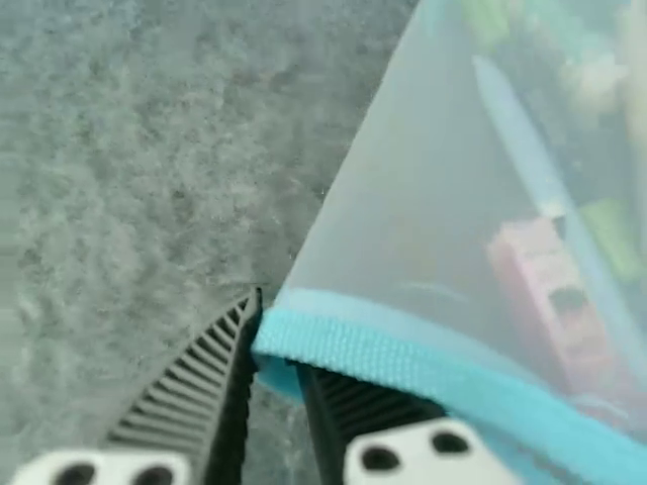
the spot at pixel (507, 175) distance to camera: 17.7 centimetres
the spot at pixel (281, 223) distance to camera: 17.0 centimetres
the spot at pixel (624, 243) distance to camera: 16.8 centimetres
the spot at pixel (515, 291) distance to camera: 16.0 centimetres
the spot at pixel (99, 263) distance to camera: 16.4 centimetres
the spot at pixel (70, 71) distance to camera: 17.8 centimetres
